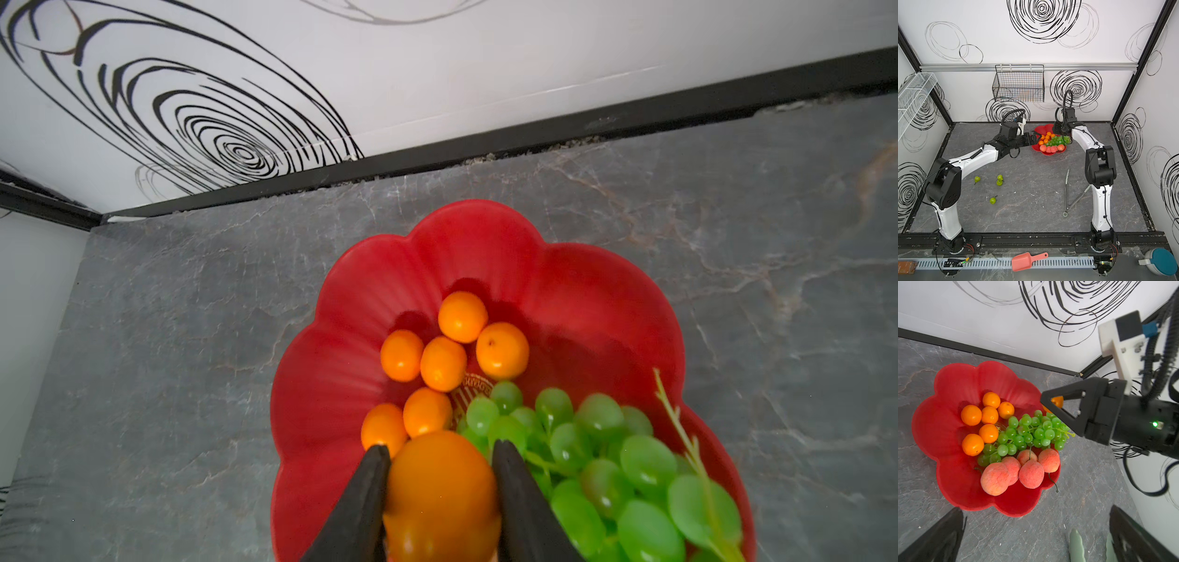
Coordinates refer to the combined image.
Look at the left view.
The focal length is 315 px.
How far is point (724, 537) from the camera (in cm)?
9.0
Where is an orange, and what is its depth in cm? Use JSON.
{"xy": [441, 491], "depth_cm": 7.3}
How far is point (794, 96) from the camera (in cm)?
19.5
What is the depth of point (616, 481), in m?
0.117
